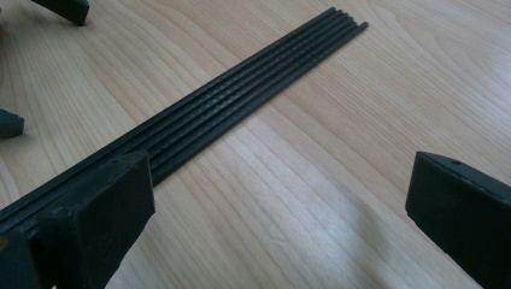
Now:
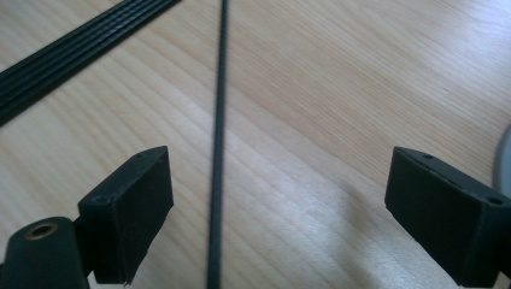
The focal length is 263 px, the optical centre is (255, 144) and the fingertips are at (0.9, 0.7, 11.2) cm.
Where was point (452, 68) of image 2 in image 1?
out of view
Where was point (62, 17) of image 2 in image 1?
[188, 71]
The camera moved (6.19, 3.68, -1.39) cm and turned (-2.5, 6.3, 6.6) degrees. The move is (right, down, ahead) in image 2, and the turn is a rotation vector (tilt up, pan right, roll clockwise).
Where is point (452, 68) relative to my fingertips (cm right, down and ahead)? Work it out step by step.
Match in image 1: out of view, so can't triangulate
Depth by eye ≈ 14.7 cm
Right of the camera ≈ 11.2 cm
Down from the camera ≈ -4.3 cm
From the fingertips = (right, down, depth) − fingertips = (11.2, -4.3, 14.7) − (0.9, 0.7, 11.2) = (10.3, -5.0, 3.5) cm
If I closed now, would that point be between the fingertips? no
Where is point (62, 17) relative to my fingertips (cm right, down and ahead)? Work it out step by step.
Match in image 1: (188, 71)
Lens distortion: small
With the camera's turn undone = (188, 71) rotated by (2.5, -6.3, -6.6) degrees = (146, 66)
Disparity in x = 146 − 62 = 84 px
Pixels from centre = 146 − 255 = -109 px
Depth = (focal length × move right − pixels from centre × move ahead) / disparity = (263 × 6.19 − (-109) × (-1.39)) / 84 = (1627.97 − 151.51) / 84 = 1476.46 / 84 = 17.6 cm
Right of the camera ≈ -13.1 cm
Down from the camera ≈ -8.6 cm
From the fingertips = (right, down, depth) − fingertips = (-13.1, -8.6, 17.6) − (0.9, 0.7, 11.2) = (-14.0, -9.3, 6.4) cm
If I closed now, would that point be between the fingertips? no
